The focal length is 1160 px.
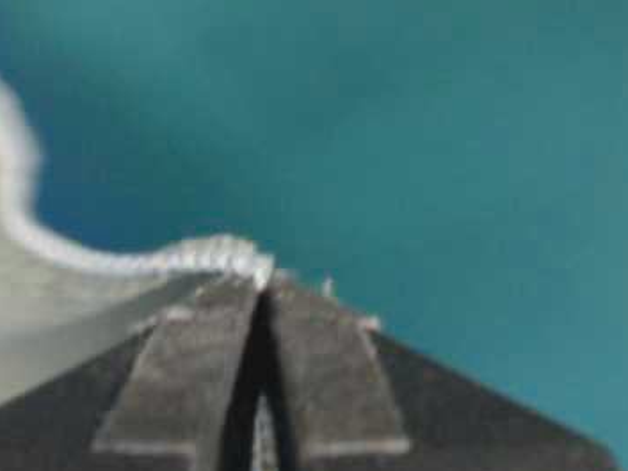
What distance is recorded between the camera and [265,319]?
0.454 ft

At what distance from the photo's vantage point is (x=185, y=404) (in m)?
0.100

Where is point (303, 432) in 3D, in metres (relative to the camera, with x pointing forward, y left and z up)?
(0.098, 0.001, -0.017)

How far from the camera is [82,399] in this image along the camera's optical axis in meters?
0.100

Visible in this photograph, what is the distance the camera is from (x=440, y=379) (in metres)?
0.106

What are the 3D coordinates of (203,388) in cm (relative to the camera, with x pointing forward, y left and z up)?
(10.5, 1.0, -1.4)

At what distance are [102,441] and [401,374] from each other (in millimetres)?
31

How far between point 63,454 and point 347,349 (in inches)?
1.47

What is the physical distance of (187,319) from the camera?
12.9 centimetres

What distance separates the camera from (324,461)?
0.291ft

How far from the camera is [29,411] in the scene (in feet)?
0.316

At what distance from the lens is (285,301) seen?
0.465ft

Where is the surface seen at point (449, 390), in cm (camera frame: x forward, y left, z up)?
(10.3, -1.2, -1.4)

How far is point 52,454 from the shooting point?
0.284 feet
